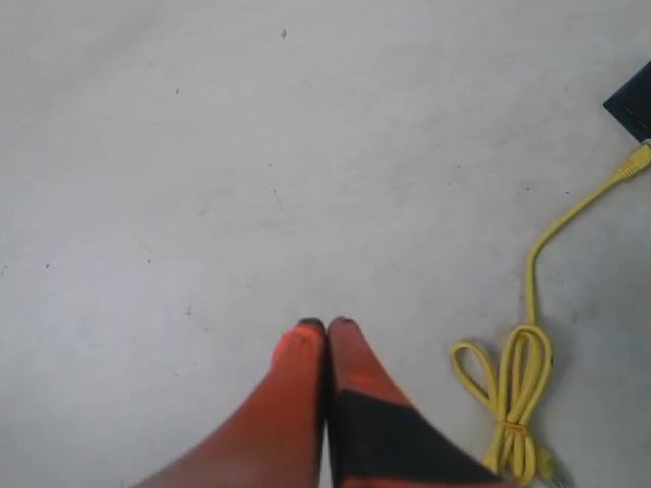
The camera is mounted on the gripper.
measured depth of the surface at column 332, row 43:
13.8 in
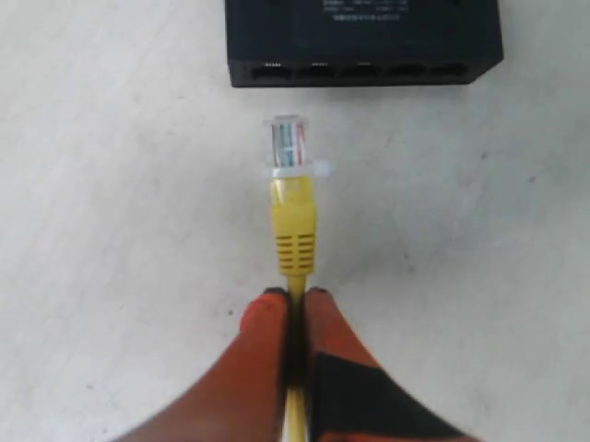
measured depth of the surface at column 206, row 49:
5.9 in
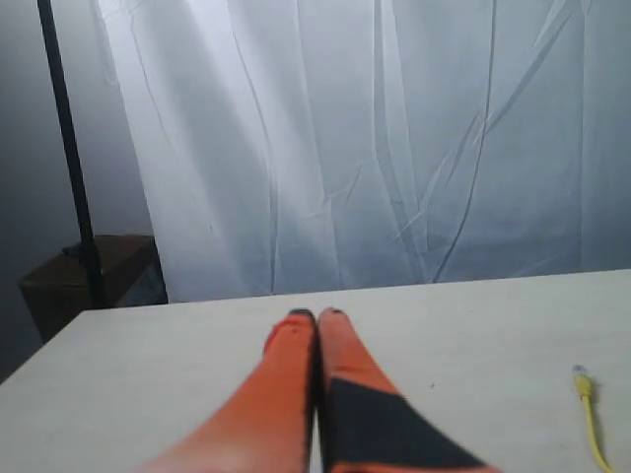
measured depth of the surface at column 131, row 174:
38.2 in
